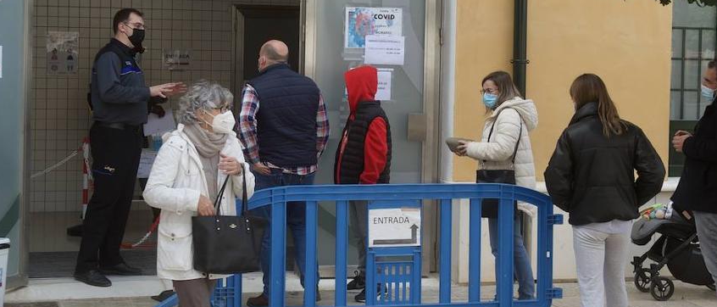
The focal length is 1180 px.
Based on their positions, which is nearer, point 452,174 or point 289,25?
point 452,174

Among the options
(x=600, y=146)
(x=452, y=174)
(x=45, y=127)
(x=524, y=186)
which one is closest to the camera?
(x=600, y=146)

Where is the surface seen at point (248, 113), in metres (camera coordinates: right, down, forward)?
(-0.71, -0.26, 7.62)

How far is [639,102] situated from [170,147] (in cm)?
473

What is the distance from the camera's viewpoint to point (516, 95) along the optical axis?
25.0 ft

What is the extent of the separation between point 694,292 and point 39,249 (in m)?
5.35

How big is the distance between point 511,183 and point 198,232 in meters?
2.66

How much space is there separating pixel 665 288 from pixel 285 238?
3.55 metres

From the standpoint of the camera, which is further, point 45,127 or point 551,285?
point 45,127

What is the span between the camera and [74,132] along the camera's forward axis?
41.2 ft

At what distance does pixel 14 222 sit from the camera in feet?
26.5

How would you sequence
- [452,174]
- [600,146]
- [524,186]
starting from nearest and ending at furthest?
[600,146], [524,186], [452,174]

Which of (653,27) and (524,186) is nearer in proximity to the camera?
(524,186)

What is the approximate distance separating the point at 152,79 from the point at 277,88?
5.30m

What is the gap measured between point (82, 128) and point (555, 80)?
5707mm

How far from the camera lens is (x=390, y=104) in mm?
8881

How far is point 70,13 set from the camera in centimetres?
1236

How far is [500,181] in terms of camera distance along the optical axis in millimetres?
7561

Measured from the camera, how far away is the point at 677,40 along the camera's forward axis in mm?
9718

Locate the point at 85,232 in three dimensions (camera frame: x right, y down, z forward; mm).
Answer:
(-1956, 567, 8456)

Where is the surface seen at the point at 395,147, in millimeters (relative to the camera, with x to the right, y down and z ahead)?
(278, -41, 8933)

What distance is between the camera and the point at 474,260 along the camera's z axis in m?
6.45

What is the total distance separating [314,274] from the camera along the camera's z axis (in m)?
6.32
